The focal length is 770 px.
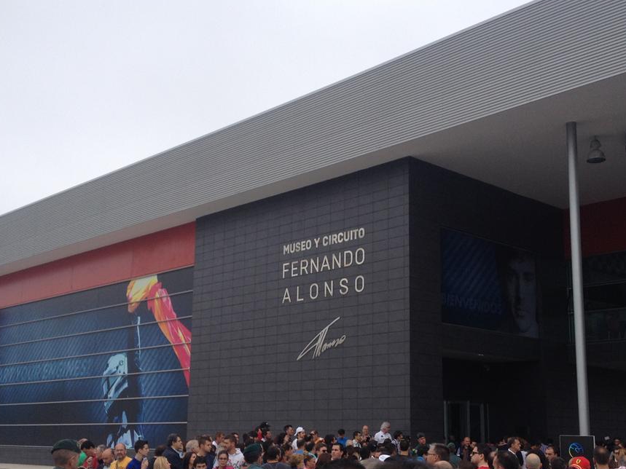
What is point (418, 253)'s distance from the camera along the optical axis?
20188mm

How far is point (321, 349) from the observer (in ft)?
70.5

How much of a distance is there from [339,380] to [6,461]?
2079 cm

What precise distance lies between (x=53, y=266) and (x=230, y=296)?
13.1m

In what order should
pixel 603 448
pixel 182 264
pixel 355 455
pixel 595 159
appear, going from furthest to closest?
pixel 182 264 > pixel 595 159 > pixel 355 455 > pixel 603 448

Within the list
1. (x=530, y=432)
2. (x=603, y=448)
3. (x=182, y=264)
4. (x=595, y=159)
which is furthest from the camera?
(x=182, y=264)

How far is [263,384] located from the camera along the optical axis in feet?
75.4

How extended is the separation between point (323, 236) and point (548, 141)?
265 inches

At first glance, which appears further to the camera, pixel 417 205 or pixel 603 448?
pixel 417 205

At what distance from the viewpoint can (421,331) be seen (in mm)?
19678

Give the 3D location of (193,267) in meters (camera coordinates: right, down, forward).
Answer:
(-4.17, 1.17, 27.07)

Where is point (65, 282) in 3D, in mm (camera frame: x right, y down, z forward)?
(-10761, 2121, 33810)

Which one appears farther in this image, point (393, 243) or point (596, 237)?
point (596, 237)

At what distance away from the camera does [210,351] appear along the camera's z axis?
2509 centimetres

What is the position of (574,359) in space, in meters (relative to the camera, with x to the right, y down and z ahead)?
(8.10, 3.87, 23.58)

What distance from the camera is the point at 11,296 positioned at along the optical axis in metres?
37.0

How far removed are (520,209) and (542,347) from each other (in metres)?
4.29

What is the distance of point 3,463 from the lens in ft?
113

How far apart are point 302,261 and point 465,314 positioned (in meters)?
4.99

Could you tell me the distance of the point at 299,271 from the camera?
22835 millimetres

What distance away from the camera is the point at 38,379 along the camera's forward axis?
34.0 m

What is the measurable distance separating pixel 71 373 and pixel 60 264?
198 inches

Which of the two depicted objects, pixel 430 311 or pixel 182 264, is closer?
pixel 430 311
